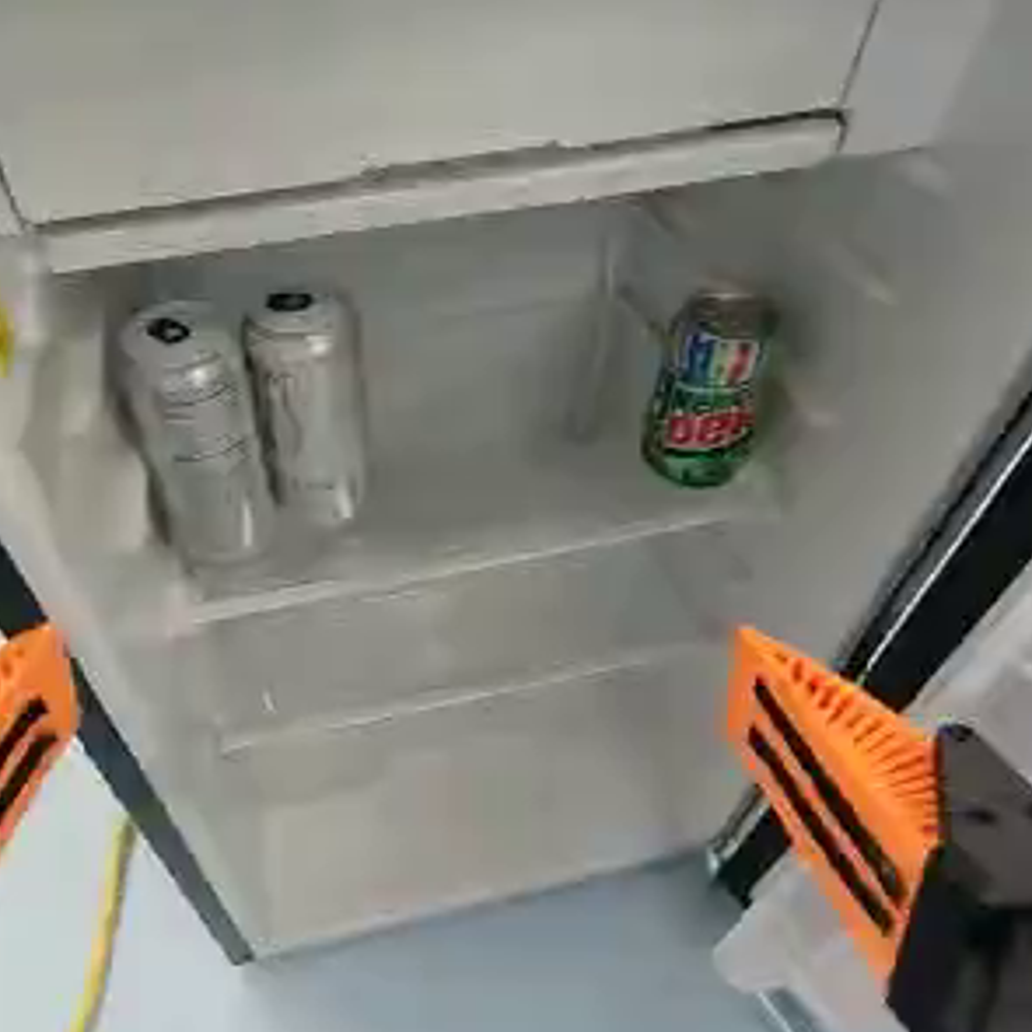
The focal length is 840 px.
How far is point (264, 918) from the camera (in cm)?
66.5
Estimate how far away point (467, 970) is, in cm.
69.2
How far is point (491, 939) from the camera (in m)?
0.710
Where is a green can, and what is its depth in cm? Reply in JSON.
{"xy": [708, 390], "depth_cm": 47.9}
